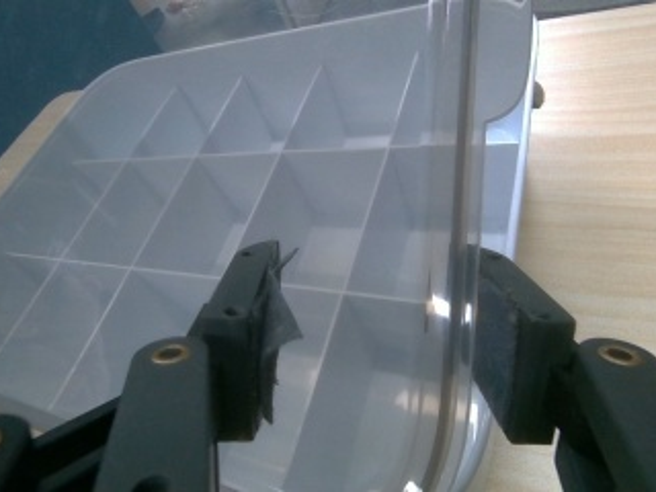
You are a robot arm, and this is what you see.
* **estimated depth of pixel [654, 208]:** 21 cm.
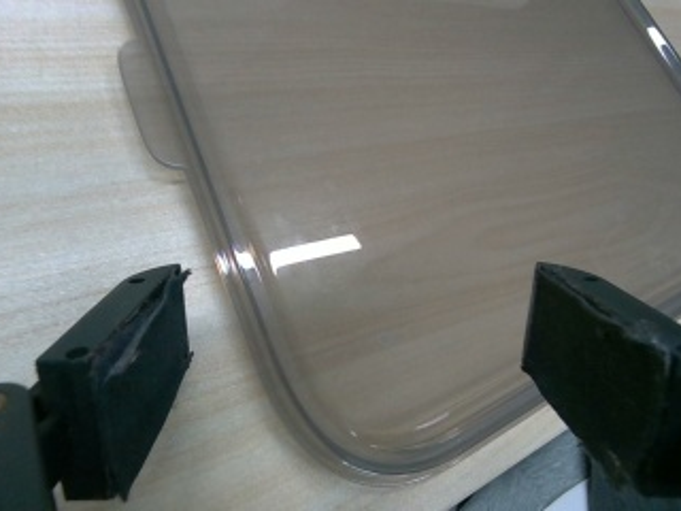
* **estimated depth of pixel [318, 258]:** 16 cm.
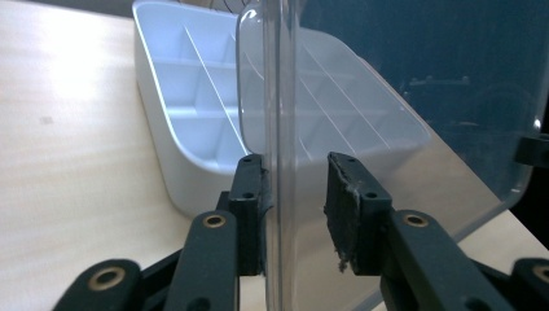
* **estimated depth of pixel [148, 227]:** 22 cm.
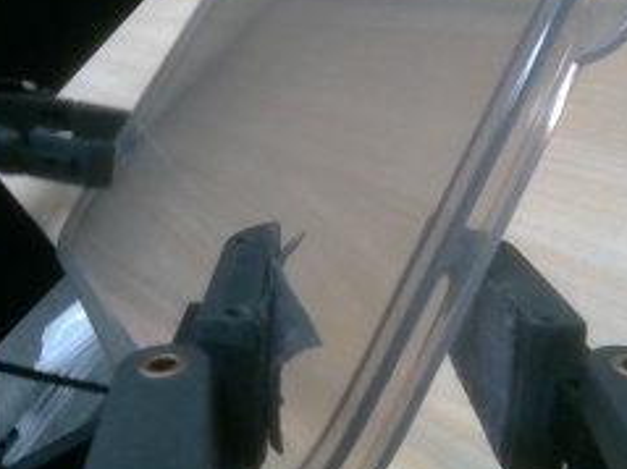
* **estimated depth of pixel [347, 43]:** 28 cm.
